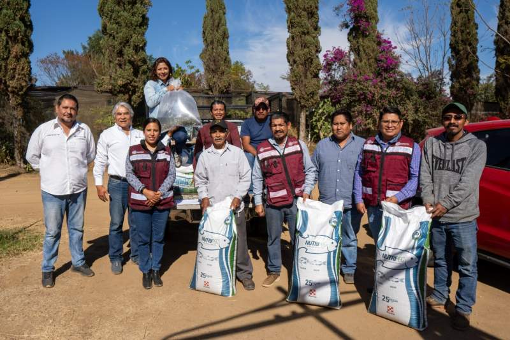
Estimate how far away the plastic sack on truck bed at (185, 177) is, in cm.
460.9
